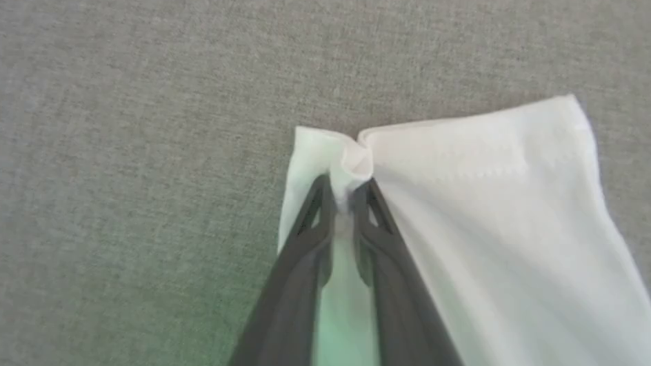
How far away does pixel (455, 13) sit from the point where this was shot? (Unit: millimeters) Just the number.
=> 118
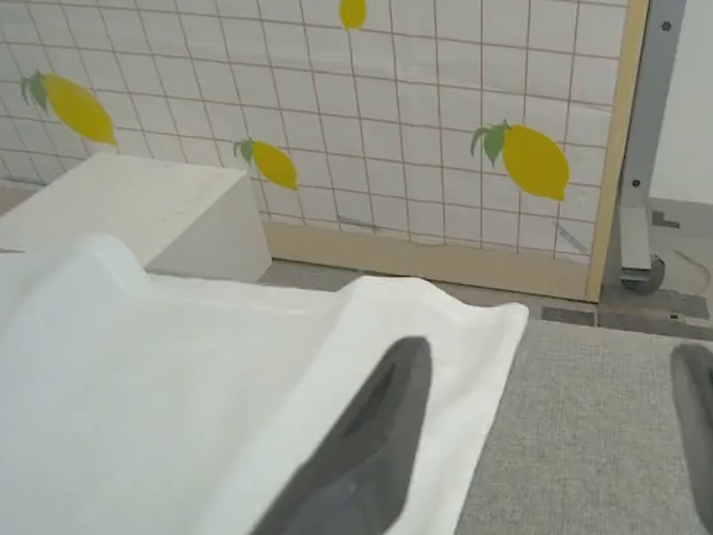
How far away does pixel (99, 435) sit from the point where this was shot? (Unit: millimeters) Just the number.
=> 223
